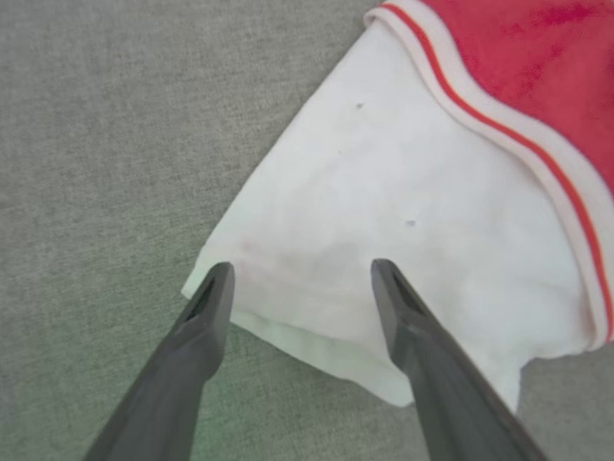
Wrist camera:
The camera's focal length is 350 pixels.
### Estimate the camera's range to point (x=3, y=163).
Around 12.3cm

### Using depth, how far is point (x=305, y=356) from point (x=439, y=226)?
Around 6.4cm

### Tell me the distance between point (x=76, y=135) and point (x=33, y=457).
Around 11.0cm

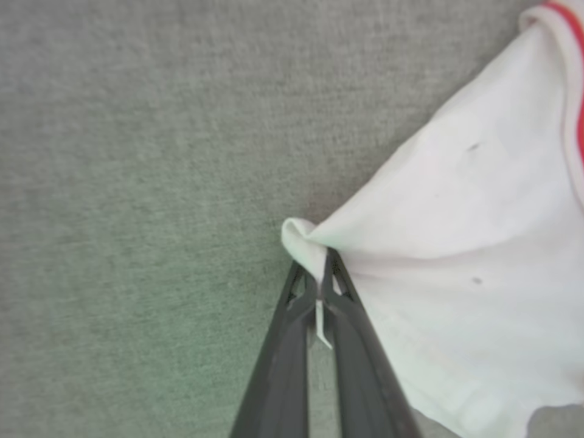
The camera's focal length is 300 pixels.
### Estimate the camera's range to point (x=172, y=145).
Around 9.1cm

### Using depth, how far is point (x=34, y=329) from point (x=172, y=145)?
Around 7.9cm

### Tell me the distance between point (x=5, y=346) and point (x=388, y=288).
Around 13.2cm

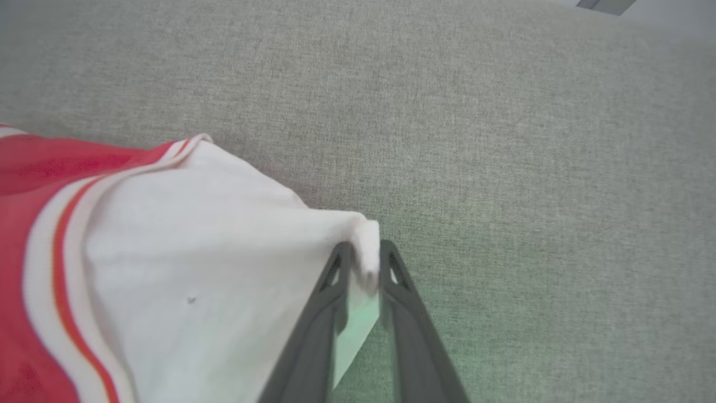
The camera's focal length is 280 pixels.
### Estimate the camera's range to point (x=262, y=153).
Around 13.1cm

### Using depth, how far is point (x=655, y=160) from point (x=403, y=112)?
Around 14.3cm

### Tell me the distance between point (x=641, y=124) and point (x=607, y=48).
Around 5.3cm

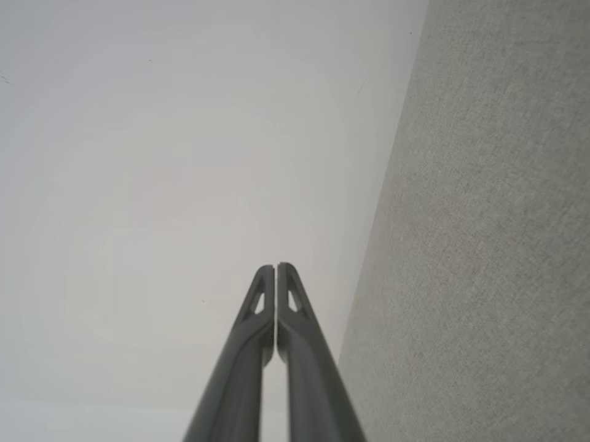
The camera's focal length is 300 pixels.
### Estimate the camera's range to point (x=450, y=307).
Around 24.2cm

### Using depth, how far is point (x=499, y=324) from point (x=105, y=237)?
Around 65.3cm

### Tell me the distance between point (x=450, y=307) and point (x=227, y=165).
Around 44.6cm

